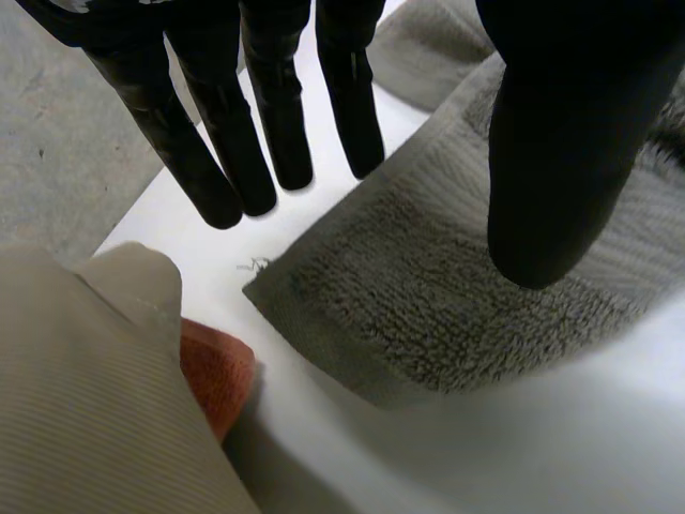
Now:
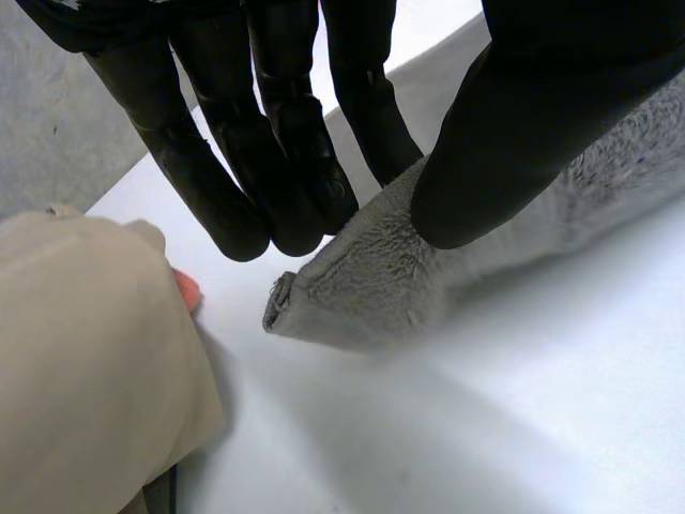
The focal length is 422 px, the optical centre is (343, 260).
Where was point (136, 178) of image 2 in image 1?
[150, 200]
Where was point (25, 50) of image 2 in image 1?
out of view
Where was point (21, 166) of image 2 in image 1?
[4, 204]
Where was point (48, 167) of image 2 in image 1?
[39, 202]
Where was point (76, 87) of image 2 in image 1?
[61, 95]
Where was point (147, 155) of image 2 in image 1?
[162, 170]
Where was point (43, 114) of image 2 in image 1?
[23, 134]
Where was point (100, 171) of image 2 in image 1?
[104, 200]
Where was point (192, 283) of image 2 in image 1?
[238, 344]
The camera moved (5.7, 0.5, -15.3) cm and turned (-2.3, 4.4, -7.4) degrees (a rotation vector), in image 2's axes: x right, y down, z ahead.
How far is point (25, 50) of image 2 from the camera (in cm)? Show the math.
Match in image 1: out of view, so can't triangulate
Depth by eye: about 50.8 cm
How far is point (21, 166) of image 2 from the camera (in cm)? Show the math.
Match in image 1: (4, 204)
Lens distortion: small
Without the rotation = (4, 204) rotated by (2.3, -4.4, 7.4) degrees = (-44, 133)
Shift in x = -44 - 21 = -65 px
Pixels from centre = -44 - 343 = -387 px
Depth = (focal length * move right - pixels from centre * move ahead) / shift = (422 * 5.7 - (-387) * (-15.3)) / (-65) = (2405.4 - 5921.1) / (-65) = -3515.7 / (-65) = 54.1 cm
